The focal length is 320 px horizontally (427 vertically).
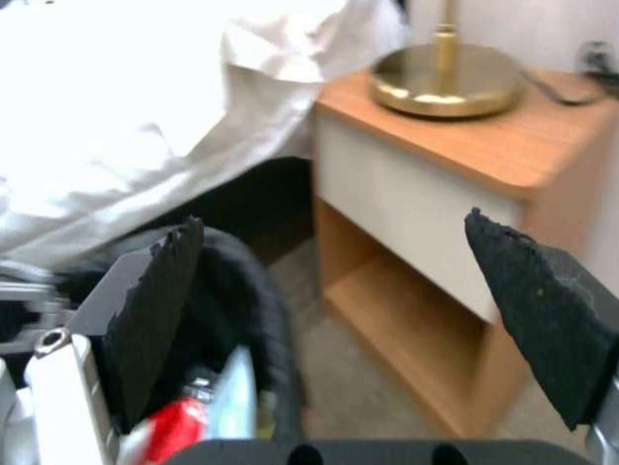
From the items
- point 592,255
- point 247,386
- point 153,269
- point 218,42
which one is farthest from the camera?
point 592,255

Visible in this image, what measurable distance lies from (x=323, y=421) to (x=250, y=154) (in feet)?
1.380

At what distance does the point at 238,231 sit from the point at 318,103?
370mm

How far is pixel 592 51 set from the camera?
549 mm

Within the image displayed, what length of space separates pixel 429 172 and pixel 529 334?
0.348 meters

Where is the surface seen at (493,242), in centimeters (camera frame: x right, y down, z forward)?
(6.1, 0.3, 10.6)

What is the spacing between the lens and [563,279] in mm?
81

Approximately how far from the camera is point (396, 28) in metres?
0.789

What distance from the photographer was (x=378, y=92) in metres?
0.498

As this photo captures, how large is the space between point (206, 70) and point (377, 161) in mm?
262

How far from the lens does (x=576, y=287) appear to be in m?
0.080

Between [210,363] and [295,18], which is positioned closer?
[210,363]

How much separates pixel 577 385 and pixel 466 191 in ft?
1.096

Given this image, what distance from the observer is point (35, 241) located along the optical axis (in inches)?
17.06

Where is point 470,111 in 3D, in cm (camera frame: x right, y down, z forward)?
(21.4, -12.1, 42.6)

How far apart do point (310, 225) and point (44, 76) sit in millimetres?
711

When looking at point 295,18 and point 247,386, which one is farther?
point 295,18

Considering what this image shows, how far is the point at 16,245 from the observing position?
42.0cm

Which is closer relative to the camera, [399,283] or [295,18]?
[295,18]

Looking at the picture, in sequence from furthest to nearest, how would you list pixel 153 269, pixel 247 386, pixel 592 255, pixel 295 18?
pixel 592 255, pixel 295 18, pixel 247 386, pixel 153 269

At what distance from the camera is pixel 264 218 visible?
859mm

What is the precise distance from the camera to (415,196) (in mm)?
453

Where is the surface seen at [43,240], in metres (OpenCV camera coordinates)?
(-0.362, 0.008, 0.439)
